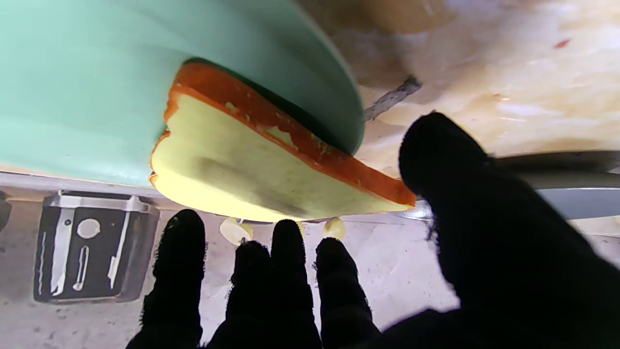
- Range to pixel column 376, row 59? Answer in cm. Leave out the unit.
= 8.4
- Need the farther of pixel column 71, row 293 and pixel column 286, row 262 from the camera.
= pixel column 71, row 293
- I need to know which of pixel column 364, row 68 and pixel column 51, row 267 is farther from the camera.
= pixel column 51, row 267
- Please tell me the depth of pixel column 91, row 114 as seen from the camera. Answer in cm. Leave out the unit.
= 10.4
- I want to know how far pixel column 422, row 104 is from the camera. Answer in cm. Leave out the unit.
= 11.1
- distance from pixel column 364, row 68 to pixel column 422, row 104? Answer in cm. Leave out the unit.
= 3.8
